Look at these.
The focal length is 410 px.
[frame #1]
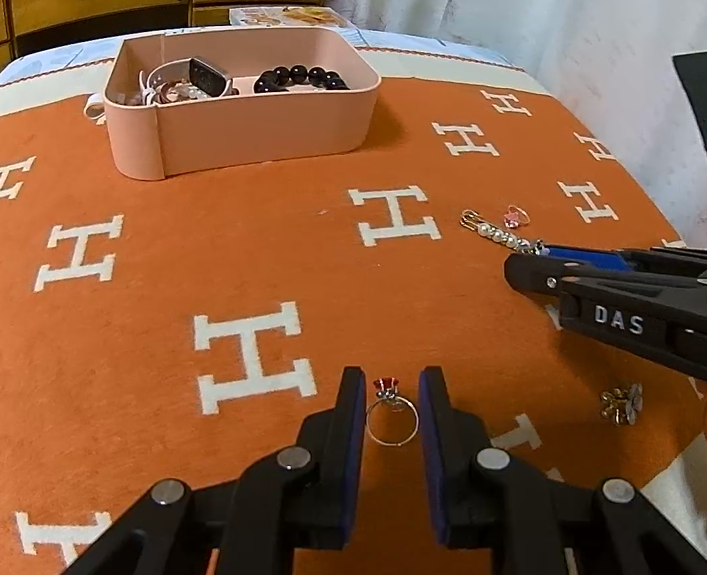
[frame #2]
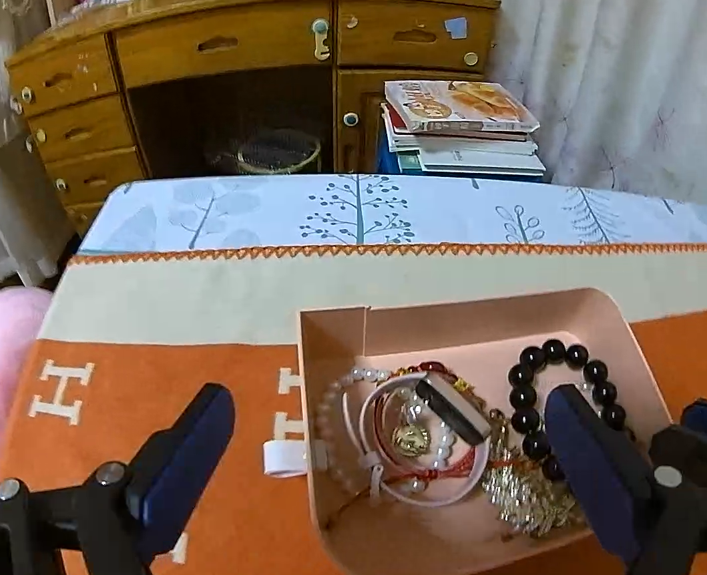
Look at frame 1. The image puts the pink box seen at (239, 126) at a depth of 213 mm.
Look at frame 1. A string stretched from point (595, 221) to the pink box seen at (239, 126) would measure 255 mm.
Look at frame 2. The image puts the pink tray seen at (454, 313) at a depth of 211 mm.
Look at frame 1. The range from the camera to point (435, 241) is 221 mm.
